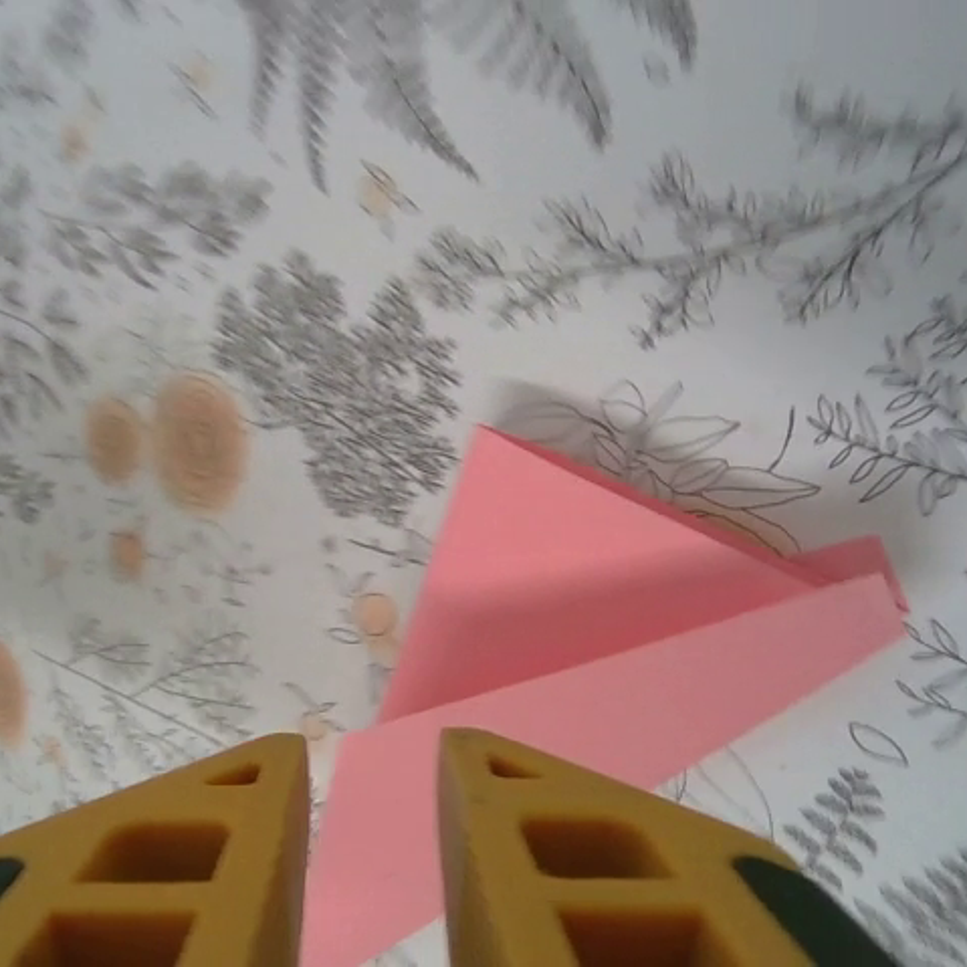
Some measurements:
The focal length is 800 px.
The side of the gripper that the pink paper @ (642, 713) is on is the right.
The fingertips would draw even with the pink paper @ (642, 713) after a forward move of 39 mm.
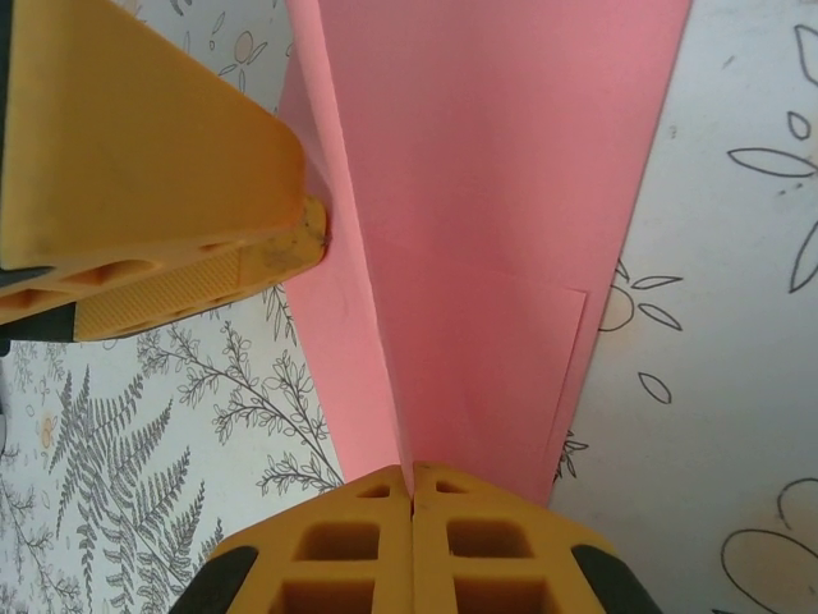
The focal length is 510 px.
The side of the gripper that the pink paper @ (487, 127) is on is the right.
The fingertips would draw even with the pink paper @ (487, 127) after a forward move of 34 mm.
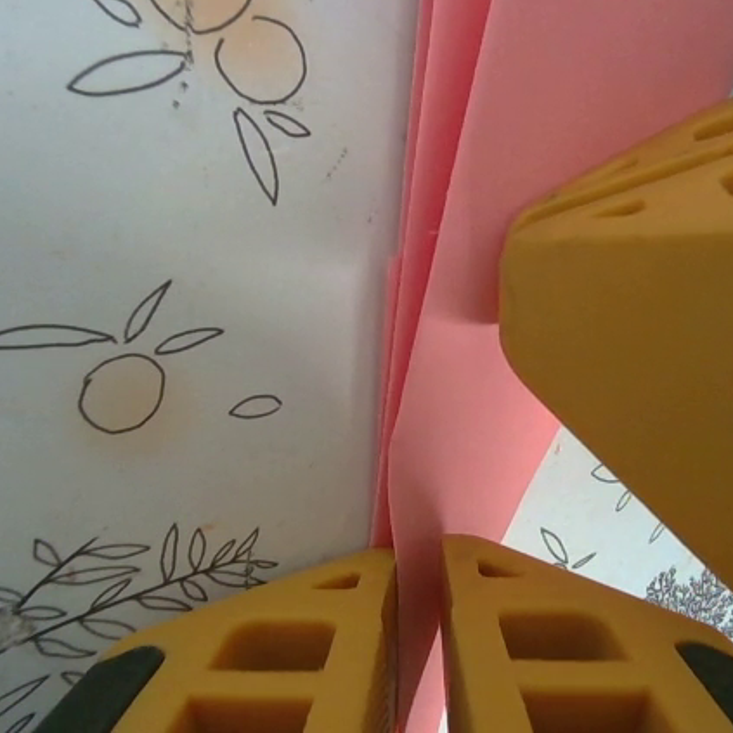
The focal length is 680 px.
The side of the gripper that the paper @ (588, 35) is on is the right.
The fingertips would draw even with the paper @ (588, 35) after a forward move of 27 mm.
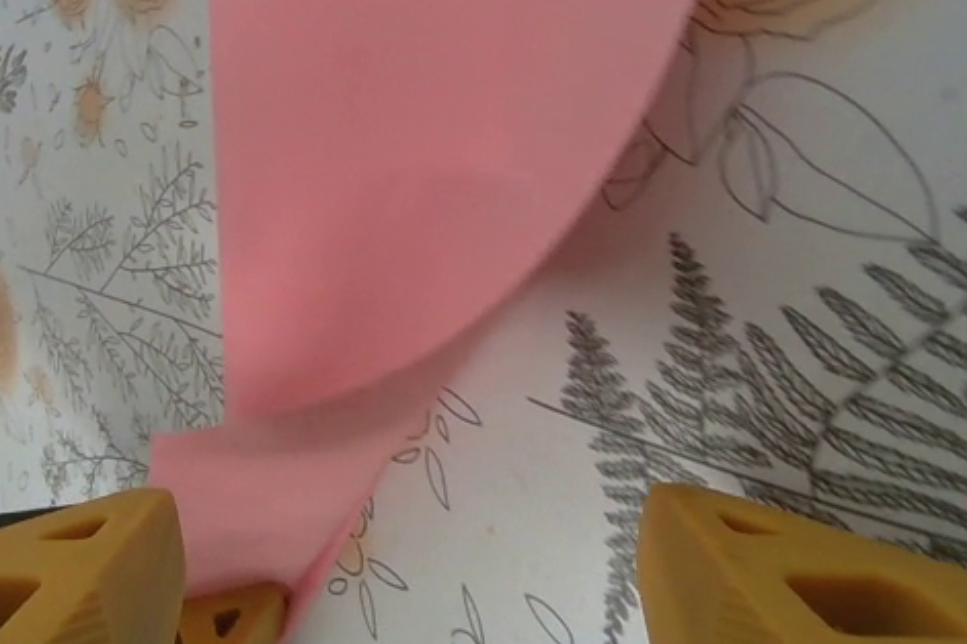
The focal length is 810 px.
The fingertips would draw even with the paper @ (434, 89) after a forward move of 52 mm.
